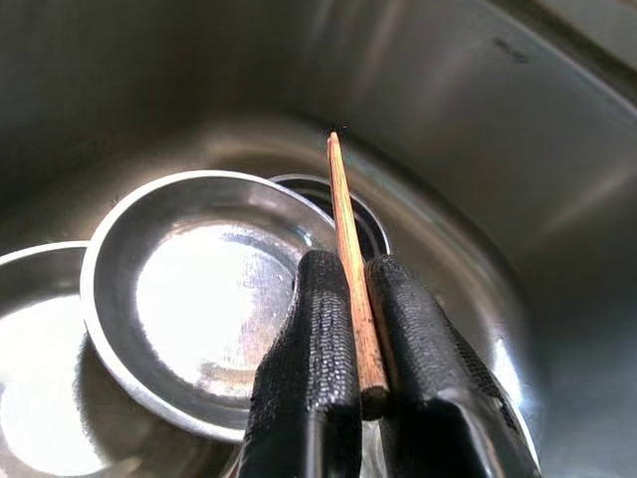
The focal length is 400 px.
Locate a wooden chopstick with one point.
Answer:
(349, 269)

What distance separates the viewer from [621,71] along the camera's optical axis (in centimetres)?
32.7

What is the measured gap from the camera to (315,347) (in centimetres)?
6.3

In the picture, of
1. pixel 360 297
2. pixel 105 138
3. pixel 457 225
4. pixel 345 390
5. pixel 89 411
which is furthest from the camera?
pixel 457 225

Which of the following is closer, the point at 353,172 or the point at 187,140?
the point at 187,140

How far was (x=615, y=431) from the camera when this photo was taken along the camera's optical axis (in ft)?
0.866

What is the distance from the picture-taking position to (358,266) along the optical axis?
9.7 centimetres

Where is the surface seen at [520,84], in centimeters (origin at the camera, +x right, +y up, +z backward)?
(16.1, 12.1, -32.4)

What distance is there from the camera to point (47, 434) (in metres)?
0.205

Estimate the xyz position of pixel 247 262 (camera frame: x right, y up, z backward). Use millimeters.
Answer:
(-53, -21, -295)

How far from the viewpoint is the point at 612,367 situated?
0.292 m

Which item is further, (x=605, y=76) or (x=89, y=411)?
(x=605, y=76)

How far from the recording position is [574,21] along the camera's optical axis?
13.07 inches

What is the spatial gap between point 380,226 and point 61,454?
28.7 cm

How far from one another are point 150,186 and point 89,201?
0.196ft

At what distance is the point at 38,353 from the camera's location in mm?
222

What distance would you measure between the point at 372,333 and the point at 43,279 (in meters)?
0.236

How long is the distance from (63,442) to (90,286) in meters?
0.080
